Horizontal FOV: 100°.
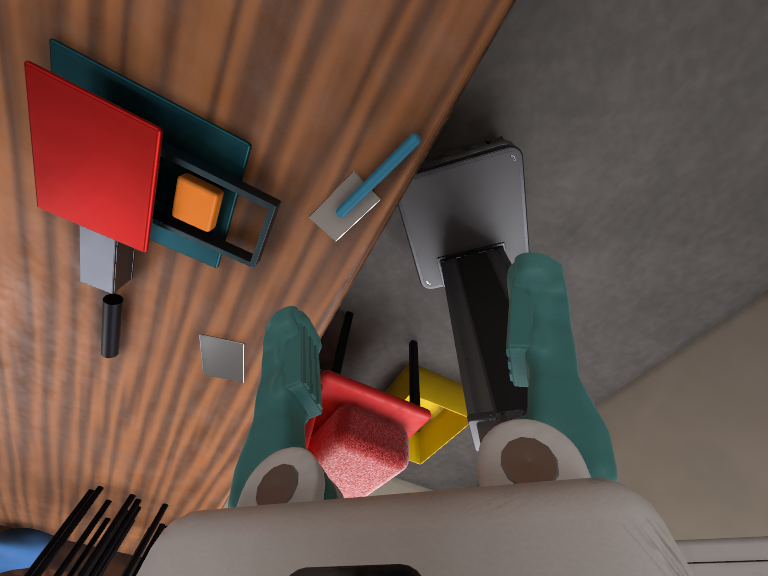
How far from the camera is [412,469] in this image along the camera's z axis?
8.104 feet

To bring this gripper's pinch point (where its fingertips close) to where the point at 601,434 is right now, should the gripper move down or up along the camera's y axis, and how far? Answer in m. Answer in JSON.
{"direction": "down", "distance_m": 0.021}

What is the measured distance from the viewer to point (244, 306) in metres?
0.537

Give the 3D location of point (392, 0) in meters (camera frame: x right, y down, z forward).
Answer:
(0.008, -0.278, 0.314)

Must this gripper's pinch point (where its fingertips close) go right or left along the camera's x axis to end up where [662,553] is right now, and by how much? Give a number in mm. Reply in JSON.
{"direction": "right", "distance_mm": 20}

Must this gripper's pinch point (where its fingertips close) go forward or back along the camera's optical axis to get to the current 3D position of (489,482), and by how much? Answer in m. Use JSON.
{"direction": "back", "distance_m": 0.066}

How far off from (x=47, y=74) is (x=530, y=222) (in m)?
1.385

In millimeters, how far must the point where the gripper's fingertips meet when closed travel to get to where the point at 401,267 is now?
1376

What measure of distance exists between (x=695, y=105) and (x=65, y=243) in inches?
67.65

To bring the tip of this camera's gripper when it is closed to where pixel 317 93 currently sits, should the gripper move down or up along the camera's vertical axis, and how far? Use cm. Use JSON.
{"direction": "up", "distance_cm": 22.2}

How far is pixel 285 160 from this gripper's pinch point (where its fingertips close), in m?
0.350

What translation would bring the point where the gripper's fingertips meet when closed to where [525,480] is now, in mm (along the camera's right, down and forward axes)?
(16, 26, -68)

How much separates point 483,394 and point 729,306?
5.367 feet

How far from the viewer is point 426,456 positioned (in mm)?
1984

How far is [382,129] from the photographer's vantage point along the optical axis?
378 millimetres

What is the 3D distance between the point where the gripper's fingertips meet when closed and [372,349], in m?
1.705

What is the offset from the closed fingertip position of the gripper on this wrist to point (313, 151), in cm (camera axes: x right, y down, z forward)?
(-9.4, -17.2, 27.3)

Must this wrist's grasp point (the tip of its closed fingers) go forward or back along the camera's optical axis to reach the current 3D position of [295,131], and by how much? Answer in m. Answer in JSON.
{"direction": "forward", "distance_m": 0.261}

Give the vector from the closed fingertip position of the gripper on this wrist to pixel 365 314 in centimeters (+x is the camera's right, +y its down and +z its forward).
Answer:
(-10.3, 12.9, 153.6)

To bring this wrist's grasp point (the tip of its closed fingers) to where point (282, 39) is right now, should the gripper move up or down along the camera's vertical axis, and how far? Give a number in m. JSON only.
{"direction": "up", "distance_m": 0.263}
